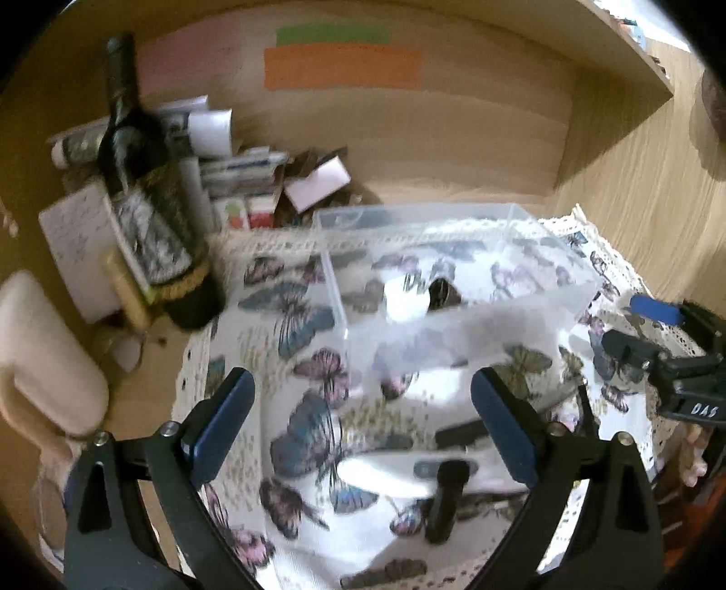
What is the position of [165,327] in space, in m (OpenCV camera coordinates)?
(-0.217, 0.038, 0.248)

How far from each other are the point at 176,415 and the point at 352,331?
0.17 metres

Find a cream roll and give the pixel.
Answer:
(41, 354)

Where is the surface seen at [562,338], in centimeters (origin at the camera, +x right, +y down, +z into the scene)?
(21.5, 4.9, 24.1)

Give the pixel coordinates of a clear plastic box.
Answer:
(454, 282)

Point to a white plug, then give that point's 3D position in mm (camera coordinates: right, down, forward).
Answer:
(406, 302), at (37, 8, 236)

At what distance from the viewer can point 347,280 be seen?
0.986 feet

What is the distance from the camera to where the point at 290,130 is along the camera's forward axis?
31.1 centimetres

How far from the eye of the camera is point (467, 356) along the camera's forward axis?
219mm

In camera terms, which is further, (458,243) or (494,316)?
(458,243)

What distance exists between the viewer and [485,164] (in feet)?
1.30

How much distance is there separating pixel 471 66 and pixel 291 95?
25.8cm

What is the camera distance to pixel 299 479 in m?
0.15

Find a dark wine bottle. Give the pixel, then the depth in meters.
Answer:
(150, 213), 0.160 meters

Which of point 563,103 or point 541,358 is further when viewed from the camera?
point 563,103

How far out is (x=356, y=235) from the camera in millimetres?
321

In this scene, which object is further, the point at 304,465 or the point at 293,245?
the point at 293,245

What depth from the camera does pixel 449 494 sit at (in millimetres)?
123

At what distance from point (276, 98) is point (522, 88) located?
37.8cm

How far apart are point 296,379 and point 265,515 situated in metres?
0.11

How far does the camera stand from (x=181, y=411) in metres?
0.18

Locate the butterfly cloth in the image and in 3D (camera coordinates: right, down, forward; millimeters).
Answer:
(309, 409), at (-39, 85, 189)
